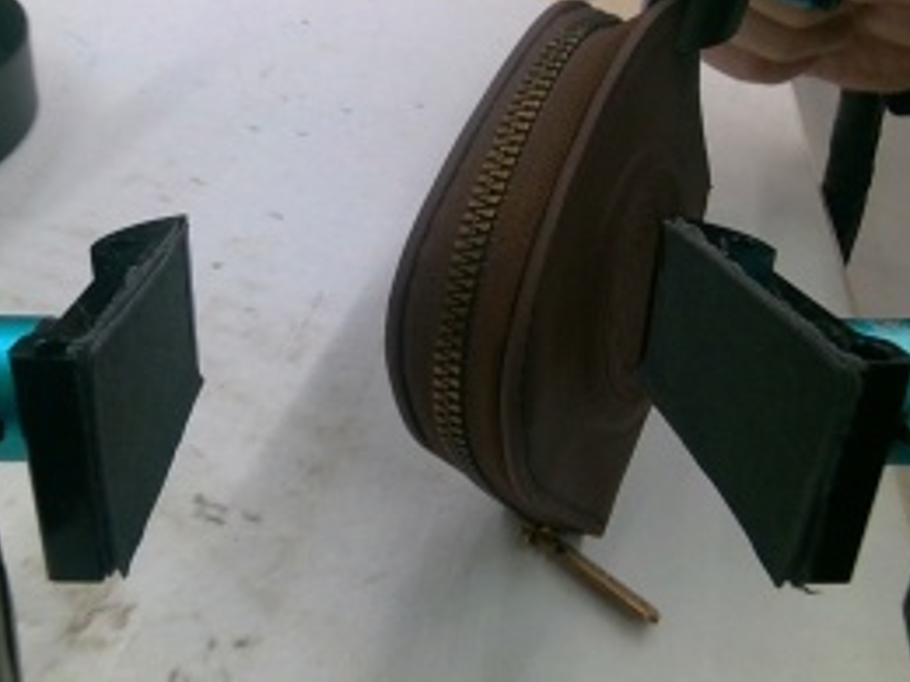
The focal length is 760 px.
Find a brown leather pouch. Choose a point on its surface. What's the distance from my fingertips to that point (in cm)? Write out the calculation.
Where the fingertips would meet: at (423, 304), depth ≈ 11.2 cm
Brown leather pouch: at (579, 166), depth ≈ 12.7 cm
Forward = object depth − fingertip depth = 12.7 − 11.2 = 1.5 cm
Right of the fingertips ≈ 2.8 cm
Down from the fingertips ≈ -2.2 cm
Total distance = √(forward² + right² + down²) = √(1.5² + 2.8² + (-2.2)²) = 3.9 cm
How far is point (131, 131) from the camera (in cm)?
28.4
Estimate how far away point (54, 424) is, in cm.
7.4
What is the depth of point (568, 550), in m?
0.171
